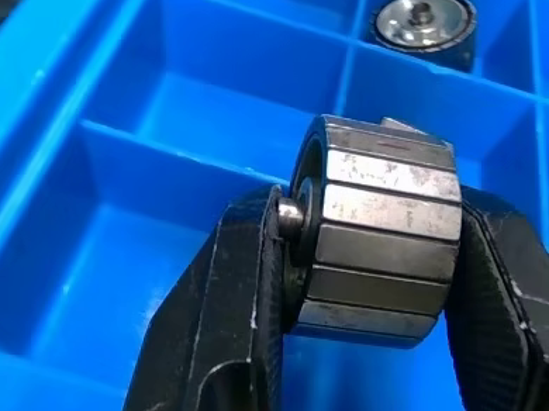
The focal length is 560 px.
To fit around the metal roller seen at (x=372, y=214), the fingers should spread 1.1 inches.
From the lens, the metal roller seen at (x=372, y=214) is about 3.1 inches away.
